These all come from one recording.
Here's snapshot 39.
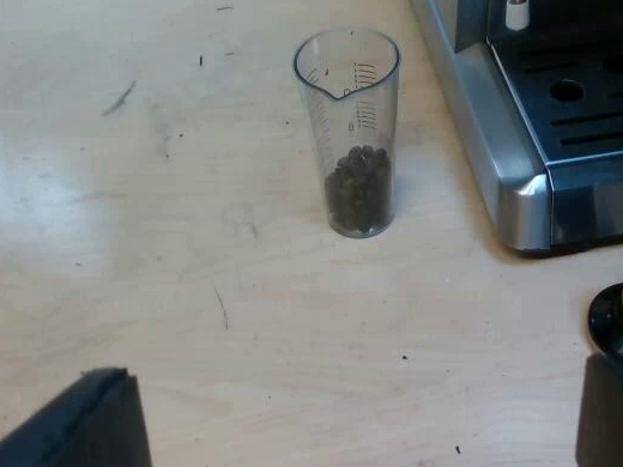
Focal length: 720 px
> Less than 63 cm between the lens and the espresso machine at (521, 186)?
yes
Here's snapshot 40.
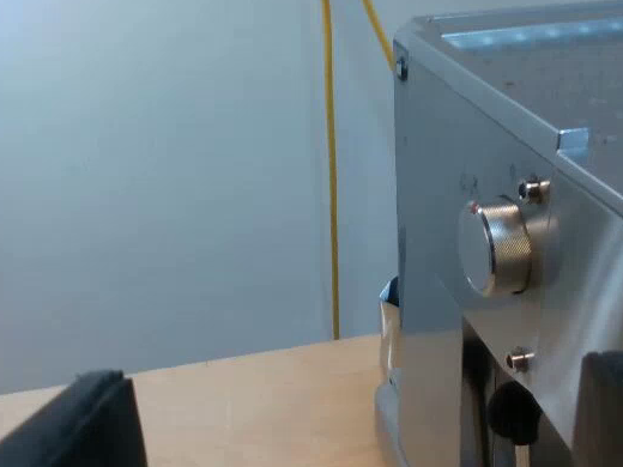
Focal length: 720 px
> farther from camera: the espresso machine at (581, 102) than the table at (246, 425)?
no
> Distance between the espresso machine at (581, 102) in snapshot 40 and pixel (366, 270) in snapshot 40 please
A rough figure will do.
Best guess: 94 cm.
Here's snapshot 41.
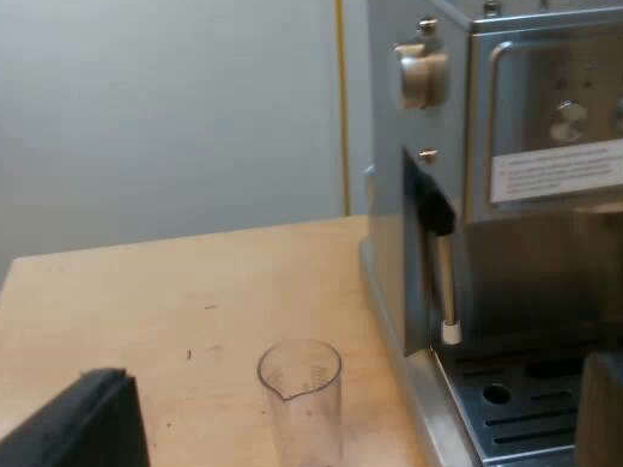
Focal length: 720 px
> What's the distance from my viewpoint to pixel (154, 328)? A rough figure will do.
It's roughly 67 cm from the lens.
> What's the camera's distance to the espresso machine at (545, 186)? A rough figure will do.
I'd estimate 35 cm.
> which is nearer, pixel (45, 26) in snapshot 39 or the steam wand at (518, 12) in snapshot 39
Going with the steam wand at (518, 12) in snapshot 39.
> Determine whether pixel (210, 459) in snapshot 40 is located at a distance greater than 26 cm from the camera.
yes
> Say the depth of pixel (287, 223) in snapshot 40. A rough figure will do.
That's 114 cm.
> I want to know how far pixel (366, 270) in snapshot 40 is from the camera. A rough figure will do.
It's 120 cm away.
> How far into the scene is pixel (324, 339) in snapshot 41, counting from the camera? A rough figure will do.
64 cm, roughly.
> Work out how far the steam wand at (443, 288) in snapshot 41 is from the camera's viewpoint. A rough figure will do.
The depth is 48 cm.
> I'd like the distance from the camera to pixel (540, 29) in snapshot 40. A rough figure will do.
The camera is 37 cm from pixel (540, 29) in snapshot 40.
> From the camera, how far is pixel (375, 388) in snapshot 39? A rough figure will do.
Looks like 36 cm.
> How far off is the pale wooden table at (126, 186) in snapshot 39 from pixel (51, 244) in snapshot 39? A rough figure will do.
Somewhere around 6 cm.
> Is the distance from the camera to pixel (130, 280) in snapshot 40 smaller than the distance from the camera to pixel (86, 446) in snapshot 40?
no
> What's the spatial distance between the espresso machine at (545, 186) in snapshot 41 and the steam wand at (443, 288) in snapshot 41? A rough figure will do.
Best guess: 15 cm.
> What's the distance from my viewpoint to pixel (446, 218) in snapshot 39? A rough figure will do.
About 43 cm.
